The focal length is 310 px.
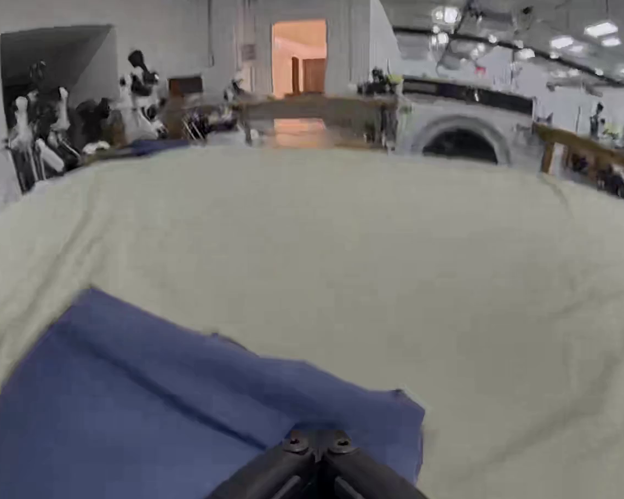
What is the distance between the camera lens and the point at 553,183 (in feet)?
2.208

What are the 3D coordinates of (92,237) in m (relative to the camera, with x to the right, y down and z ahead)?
(-0.312, -0.026, 0.376)

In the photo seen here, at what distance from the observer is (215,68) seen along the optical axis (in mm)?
5377

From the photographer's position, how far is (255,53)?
5.709m

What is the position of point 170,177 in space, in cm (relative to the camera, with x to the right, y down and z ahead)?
(-31.2, -16.7, 64.2)

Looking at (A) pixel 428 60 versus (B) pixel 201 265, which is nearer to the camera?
(B) pixel 201 265

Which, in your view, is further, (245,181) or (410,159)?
(410,159)

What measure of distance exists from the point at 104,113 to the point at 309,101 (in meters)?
3.763

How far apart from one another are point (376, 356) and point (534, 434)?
116mm

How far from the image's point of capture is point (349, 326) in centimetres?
22.1

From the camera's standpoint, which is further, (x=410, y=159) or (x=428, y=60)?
(x=428, y=60)

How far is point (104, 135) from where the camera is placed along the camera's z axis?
3940mm

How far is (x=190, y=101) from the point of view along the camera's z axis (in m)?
4.930

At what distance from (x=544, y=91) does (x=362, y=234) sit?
8323 millimetres

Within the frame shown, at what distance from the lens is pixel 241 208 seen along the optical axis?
439 millimetres

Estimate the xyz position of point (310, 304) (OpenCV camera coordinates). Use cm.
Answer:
(-0.1, 4.3, 24.3)

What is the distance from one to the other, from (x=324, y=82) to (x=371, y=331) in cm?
654.5

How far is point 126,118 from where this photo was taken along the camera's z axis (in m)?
4.148

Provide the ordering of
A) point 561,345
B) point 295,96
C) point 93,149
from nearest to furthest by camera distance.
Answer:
point 561,345 < point 295,96 < point 93,149

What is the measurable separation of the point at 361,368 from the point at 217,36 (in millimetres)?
6767

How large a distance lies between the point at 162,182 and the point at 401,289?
1.781ft

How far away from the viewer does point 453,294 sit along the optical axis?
0.252 meters

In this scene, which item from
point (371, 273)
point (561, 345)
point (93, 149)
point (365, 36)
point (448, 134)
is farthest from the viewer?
point (365, 36)
